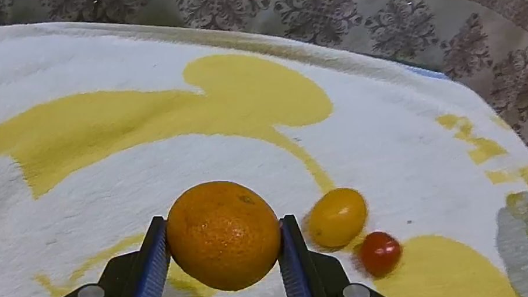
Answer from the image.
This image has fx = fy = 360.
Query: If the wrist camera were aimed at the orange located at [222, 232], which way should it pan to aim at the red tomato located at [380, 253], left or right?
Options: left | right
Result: right
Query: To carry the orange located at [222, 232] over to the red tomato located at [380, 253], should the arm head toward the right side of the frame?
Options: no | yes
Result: yes
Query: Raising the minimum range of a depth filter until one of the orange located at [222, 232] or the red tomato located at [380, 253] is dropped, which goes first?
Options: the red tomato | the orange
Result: the orange
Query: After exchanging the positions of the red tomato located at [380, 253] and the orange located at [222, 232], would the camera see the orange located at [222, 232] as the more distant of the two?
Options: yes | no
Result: yes
